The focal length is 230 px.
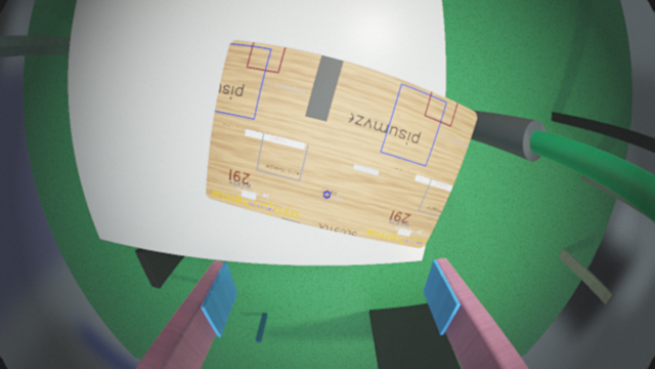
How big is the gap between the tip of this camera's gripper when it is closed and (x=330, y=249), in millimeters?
371

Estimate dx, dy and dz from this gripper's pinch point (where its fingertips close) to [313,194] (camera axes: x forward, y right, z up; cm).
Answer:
(31.6, -2.5, 2.0)

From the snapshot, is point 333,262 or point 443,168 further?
point 333,262

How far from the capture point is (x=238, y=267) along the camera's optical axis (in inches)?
63.43

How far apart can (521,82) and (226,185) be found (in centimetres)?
187.1

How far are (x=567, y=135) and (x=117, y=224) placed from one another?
289.0 centimetres

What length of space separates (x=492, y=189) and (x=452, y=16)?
1216 millimetres

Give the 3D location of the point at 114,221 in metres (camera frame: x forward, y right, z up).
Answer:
(0.433, -0.588, -0.103)

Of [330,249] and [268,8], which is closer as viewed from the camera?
[268,8]

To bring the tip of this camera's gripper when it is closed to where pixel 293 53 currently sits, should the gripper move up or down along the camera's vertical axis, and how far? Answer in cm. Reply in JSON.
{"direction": "up", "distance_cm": 24.1}

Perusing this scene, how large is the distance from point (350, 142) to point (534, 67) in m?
1.85

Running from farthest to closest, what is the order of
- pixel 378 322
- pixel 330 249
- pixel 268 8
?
pixel 378 322, pixel 330 249, pixel 268 8

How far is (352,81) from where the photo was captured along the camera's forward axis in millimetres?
333

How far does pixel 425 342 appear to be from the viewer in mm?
1371

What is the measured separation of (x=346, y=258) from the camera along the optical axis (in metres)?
0.45

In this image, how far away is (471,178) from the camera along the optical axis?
1361 mm

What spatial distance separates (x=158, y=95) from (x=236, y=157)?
0.21 m

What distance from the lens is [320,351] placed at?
2.03 metres

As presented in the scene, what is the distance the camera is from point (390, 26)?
30.1 centimetres

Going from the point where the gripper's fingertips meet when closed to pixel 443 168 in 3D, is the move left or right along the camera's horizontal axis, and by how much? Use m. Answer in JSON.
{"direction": "right", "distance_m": 0.210}

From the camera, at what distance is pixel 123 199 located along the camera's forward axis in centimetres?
40.9

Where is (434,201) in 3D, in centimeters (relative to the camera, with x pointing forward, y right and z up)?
(40.3, 20.3, -3.2)

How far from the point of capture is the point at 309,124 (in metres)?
0.36

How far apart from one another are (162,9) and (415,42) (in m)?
0.48

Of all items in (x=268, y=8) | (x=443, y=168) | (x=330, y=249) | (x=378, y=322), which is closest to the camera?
(x=268, y=8)

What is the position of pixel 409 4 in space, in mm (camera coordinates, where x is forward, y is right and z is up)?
(284, 138, 300)

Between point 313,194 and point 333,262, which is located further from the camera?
point 333,262
